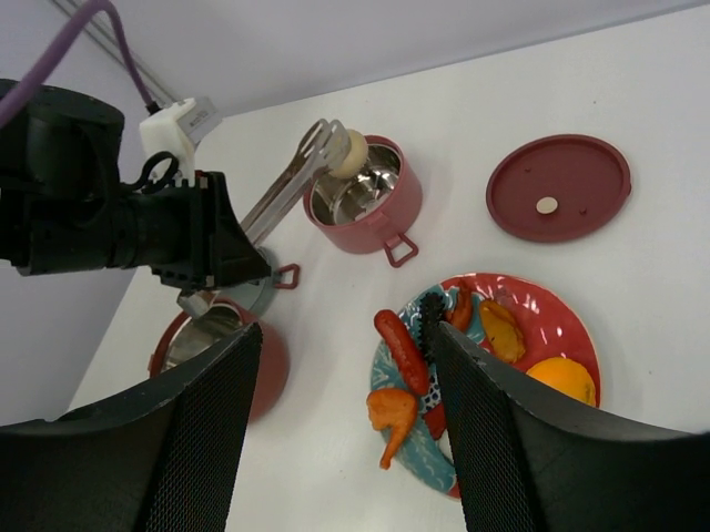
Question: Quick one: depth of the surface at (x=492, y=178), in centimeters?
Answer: 51.2

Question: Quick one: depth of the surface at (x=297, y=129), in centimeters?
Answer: 78.1

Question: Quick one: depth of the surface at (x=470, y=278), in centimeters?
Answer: 45.3

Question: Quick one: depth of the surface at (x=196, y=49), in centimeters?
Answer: 80.1

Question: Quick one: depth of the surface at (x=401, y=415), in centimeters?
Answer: 40.7

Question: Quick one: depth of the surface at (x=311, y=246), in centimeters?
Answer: 62.3

